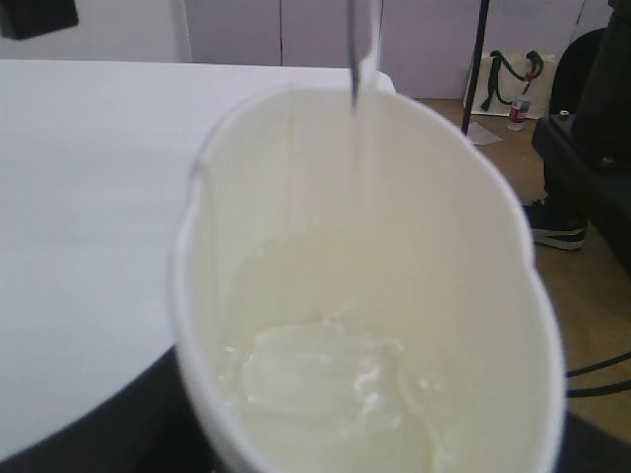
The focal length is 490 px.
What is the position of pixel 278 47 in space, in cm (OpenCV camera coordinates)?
(-14.9, -75.9, 193.9)

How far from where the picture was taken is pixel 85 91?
466 mm

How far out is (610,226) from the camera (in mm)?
296

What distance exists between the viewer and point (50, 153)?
378mm

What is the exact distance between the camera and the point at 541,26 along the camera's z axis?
75.96 inches

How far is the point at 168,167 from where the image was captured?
36.8 cm

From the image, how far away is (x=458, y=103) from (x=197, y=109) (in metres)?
1.878

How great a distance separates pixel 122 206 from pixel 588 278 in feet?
4.362

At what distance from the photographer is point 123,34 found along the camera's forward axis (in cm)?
131.7

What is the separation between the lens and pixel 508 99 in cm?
201.1

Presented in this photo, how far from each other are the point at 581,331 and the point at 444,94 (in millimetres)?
1253

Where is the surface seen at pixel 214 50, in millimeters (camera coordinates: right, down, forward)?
(-404, -748, 1943)

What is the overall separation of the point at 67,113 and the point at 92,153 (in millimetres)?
80

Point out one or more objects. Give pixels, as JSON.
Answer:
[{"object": "paper cup", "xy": [297, 197]}]

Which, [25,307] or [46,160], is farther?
[46,160]

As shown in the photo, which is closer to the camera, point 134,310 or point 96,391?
point 96,391

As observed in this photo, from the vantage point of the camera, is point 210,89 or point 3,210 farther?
point 210,89

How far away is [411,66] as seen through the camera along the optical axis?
203.7 cm
